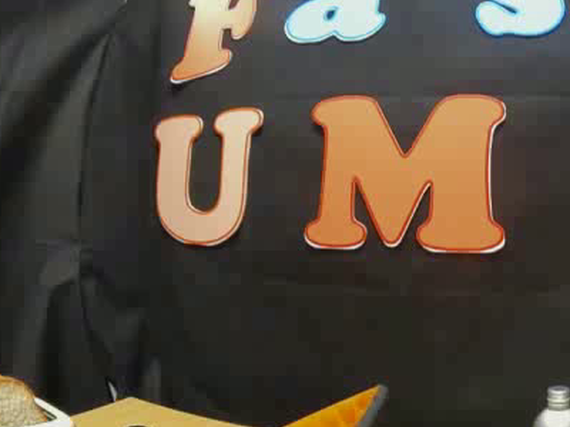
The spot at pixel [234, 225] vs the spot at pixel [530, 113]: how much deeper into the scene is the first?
0.261 m
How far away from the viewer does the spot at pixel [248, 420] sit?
0.955 m
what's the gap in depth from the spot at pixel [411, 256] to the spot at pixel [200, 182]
0.256 m
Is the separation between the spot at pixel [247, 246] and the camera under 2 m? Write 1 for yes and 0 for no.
1
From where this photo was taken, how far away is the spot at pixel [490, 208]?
0.739 m
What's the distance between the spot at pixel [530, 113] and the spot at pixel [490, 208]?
0.216 m
